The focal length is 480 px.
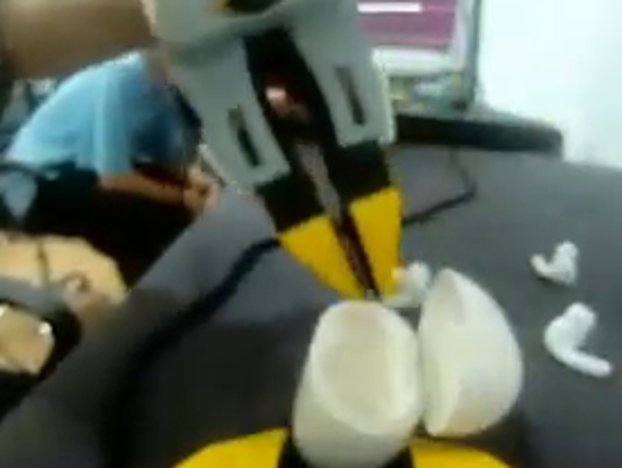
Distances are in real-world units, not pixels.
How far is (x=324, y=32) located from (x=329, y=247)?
8.9 centimetres

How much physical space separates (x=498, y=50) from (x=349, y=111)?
6.598ft

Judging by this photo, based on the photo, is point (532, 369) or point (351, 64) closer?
point (532, 369)

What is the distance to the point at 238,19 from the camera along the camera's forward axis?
0.156 m

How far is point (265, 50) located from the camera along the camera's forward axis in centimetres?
19.2

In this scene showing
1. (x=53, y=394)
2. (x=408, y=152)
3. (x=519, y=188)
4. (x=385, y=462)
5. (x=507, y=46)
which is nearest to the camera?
(x=385, y=462)

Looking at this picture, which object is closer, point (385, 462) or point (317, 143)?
point (385, 462)

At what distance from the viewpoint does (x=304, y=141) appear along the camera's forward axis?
0.211 meters

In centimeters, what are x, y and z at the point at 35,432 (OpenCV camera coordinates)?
(-8.4, 6.0, 11.9)

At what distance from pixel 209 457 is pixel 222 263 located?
0.162 m

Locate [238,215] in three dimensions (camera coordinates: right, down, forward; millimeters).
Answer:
(-50, -12, 332)

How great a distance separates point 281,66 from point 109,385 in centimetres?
14.5

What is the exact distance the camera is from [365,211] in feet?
0.634

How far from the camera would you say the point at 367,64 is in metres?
0.189

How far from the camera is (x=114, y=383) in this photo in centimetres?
14.7

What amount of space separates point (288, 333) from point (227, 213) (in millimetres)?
166

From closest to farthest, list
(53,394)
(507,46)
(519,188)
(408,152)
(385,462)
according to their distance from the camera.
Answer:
1. (385,462)
2. (53,394)
3. (519,188)
4. (408,152)
5. (507,46)

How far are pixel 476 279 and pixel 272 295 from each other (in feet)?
0.345

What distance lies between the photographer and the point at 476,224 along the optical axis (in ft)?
1.072

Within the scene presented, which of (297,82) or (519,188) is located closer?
(297,82)

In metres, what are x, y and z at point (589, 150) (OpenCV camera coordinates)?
(0.714, -0.214, 1.076)

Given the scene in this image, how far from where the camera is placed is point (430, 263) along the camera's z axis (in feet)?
0.844

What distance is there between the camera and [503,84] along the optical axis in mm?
1813
